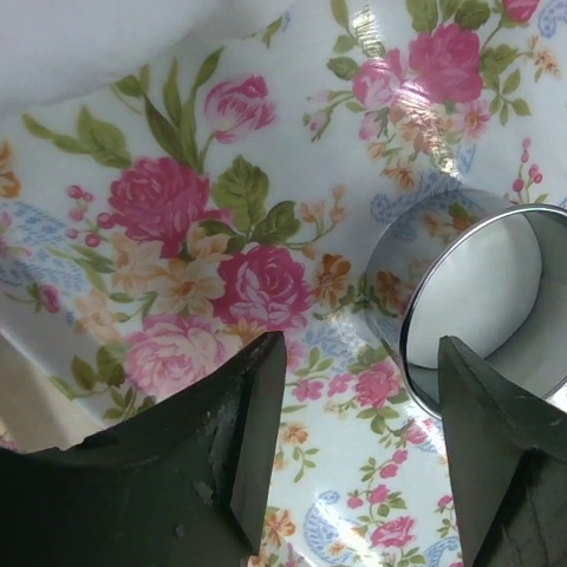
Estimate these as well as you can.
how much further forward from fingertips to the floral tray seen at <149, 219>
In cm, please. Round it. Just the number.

2

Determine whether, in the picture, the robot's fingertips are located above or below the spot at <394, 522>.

above

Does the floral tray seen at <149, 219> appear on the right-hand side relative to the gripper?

no

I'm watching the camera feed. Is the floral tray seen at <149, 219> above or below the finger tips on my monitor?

above

